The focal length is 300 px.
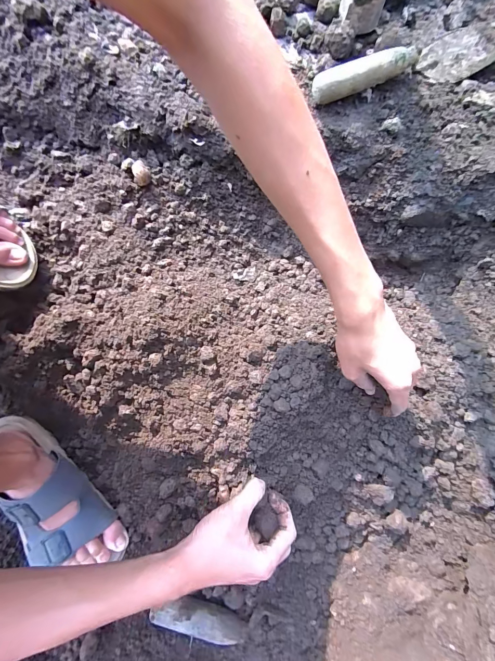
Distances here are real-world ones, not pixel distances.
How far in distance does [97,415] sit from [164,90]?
47.3cm

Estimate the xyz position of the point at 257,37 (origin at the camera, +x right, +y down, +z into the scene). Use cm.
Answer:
(0.6, -17.7, 18.3)

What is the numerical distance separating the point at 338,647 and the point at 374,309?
43.1 centimetres

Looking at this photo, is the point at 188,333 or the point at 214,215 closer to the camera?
the point at 188,333

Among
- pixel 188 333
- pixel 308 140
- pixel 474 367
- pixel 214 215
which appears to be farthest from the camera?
pixel 214 215

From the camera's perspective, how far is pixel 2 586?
0.246 m

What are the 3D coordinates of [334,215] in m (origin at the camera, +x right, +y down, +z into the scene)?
(0.069, -0.091, 0.240)

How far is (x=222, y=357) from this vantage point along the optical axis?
0.387 metres

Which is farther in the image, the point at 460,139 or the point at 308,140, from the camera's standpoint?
the point at 460,139

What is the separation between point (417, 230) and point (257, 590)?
0.562 m

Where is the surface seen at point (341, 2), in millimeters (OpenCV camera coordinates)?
(132, -461, 424)

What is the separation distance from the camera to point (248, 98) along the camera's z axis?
194 millimetres

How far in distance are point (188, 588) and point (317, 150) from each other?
397 millimetres

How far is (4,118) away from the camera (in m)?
0.464

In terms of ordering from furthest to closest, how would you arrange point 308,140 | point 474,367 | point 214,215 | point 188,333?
point 214,215
point 474,367
point 188,333
point 308,140

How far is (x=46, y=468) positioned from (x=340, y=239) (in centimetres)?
46.2

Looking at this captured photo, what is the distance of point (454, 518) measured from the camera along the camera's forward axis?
17.13 inches

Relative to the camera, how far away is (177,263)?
46.1 centimetres

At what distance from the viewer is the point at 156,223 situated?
463 millimetres

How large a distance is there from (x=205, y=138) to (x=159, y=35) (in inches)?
10.66

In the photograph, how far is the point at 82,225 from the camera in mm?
444

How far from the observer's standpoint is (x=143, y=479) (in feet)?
1.364
